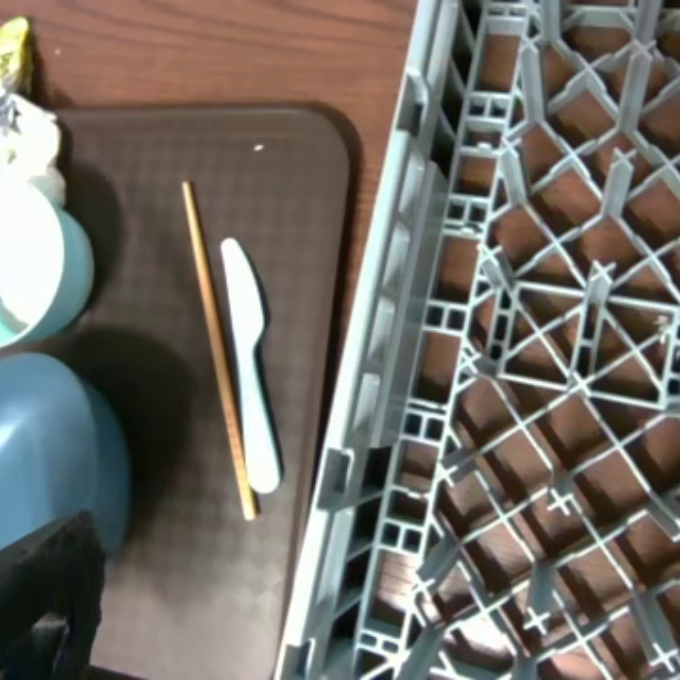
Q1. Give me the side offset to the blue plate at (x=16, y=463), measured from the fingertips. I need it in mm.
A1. 281 mm to the left

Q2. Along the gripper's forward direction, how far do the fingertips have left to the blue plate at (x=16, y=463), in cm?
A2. Approx. 28.8 cm

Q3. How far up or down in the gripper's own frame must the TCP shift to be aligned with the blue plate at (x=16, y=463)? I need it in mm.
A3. 195 mm down

